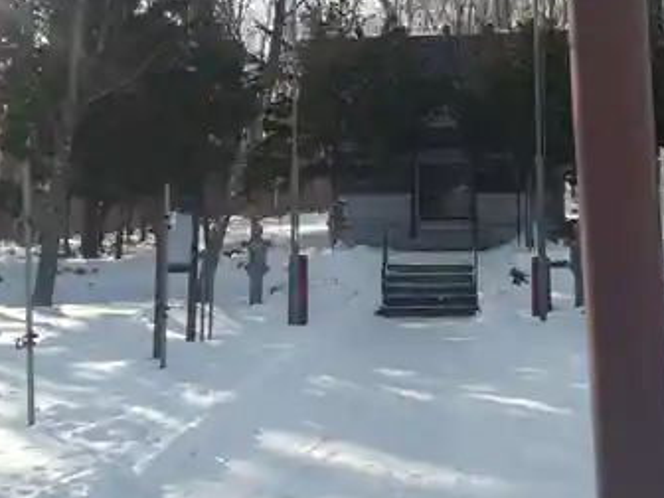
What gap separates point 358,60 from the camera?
2916 cm

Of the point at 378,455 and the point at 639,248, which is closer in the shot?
the point at 639,248

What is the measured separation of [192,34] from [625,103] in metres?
22.8

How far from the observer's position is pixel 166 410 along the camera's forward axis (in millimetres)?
9918

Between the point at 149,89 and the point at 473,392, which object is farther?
the point at 149,89

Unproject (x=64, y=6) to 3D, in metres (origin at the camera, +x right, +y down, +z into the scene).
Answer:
(-4.99, -4.52, 22.21)

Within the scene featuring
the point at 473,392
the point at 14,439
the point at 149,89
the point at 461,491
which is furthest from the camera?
the point at 149,89

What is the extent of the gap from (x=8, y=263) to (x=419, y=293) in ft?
53.9

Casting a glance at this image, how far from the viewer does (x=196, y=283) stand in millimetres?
15412

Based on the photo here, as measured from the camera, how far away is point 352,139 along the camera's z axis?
97.9ft

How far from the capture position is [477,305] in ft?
66.4

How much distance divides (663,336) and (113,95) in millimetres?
22900

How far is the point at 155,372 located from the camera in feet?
40.8

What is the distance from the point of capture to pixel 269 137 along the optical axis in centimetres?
3025

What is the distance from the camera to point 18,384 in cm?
1218

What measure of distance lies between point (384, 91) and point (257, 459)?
21.4 metres

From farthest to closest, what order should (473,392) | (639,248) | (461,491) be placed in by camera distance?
(473,392) → (461,491) → (639,248)

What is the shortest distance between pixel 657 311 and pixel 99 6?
64.8 ft

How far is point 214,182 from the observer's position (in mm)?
28380

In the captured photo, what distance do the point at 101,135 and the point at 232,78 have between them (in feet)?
10.9

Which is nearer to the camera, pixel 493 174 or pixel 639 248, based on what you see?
pixel 639 248

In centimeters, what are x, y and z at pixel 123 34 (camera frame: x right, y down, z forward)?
(-426, -438, 2429)

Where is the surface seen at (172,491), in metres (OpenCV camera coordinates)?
(-0.95, 1.44, 7.33)
